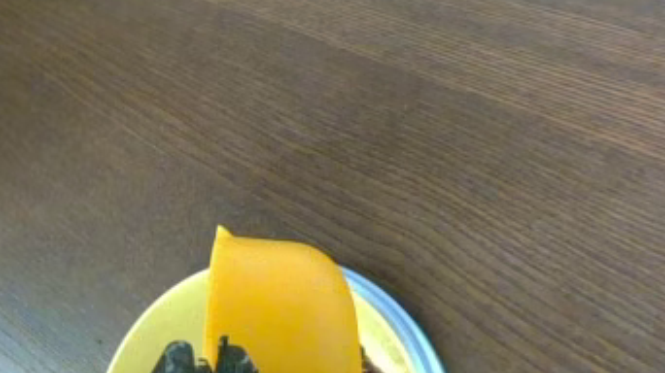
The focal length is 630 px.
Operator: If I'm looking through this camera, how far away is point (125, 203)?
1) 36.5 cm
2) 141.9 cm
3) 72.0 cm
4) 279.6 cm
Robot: 1) 36.5 cm
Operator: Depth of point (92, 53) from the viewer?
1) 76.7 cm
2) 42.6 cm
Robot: 2) 42.6 cm
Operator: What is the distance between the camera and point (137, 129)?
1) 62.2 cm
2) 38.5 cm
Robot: 2) 38.5 cm
